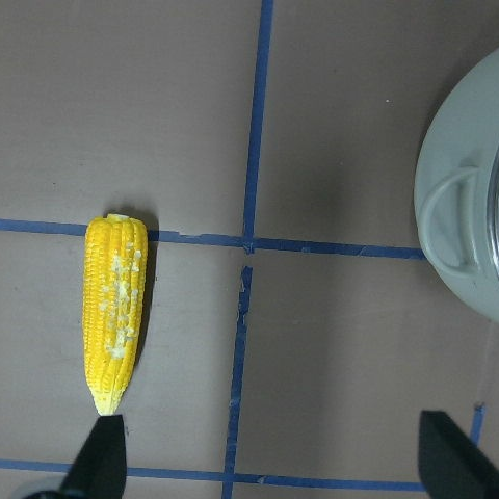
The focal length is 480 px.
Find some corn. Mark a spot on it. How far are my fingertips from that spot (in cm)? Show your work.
Where the fingertips would meet: at (267, 424), depth: about 16.0 cm
Corn: at (115, 239), depth: about 38.7 cm
Ahead = object depth - fingertip depth = 38.7 - 16.0 = 22.7 cm
Right of the fingertips: about -10.4 cm
Down from the fingertips: about -6.7 cm
Distance = sqrt(ahead^2 + right^2 + down^2) = sqrt(22.7^2 + (-10.4)^2 + (-6.7)^2) = 25.9 cm
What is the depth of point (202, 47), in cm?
40.2
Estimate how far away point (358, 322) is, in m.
0.451
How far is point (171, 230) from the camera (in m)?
0.432
